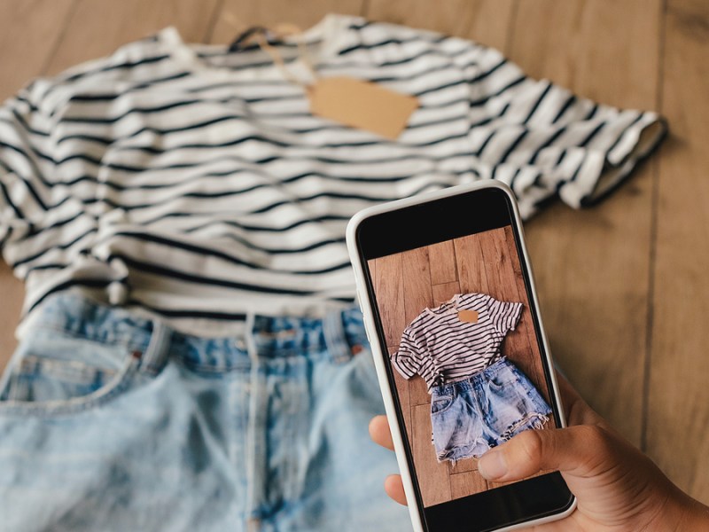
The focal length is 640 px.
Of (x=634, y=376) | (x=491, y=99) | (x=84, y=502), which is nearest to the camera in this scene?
(x=84, y=502)

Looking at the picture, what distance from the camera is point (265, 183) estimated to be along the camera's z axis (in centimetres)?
66

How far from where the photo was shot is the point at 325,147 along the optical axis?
2.28ft

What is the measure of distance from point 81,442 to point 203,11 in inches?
22.2

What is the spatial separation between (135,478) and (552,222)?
45cm

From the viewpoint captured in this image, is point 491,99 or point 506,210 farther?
point 491,99

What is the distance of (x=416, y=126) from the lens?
2.30 ft

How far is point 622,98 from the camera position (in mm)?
715

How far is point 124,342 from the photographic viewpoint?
0.53m

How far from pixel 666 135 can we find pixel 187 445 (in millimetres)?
574

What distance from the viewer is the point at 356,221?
1.25 ft

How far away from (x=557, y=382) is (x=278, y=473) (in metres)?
0.22

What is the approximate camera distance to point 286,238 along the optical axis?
2.10ft

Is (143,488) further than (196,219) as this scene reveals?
No

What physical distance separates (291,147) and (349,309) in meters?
0.24

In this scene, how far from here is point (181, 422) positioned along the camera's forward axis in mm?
501

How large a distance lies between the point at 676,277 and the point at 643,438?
0.55 feet

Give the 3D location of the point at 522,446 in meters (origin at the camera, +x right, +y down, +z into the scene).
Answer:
(0.09, 0.10, 0.35)

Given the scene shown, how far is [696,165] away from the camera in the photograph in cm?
67

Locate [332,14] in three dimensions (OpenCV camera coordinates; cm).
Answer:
(-3, -30, 77)

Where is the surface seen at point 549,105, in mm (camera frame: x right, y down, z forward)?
(207, -170, 679)

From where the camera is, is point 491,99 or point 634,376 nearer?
point 634,376

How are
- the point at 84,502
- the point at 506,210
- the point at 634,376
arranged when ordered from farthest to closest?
the point at 634,376, the point at 84,502, the point at 506,210
